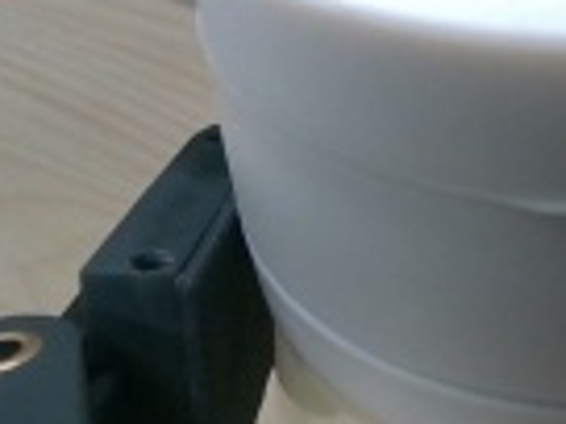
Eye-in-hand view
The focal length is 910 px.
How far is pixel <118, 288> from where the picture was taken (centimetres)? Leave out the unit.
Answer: 7.8
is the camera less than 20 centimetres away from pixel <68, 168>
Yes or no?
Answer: No.
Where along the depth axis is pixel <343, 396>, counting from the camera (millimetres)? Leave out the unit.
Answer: 77
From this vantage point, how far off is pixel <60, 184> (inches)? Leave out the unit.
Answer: 11.1
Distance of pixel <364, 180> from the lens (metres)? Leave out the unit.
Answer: 0.060
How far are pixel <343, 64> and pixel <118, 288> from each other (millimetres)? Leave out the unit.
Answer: 32
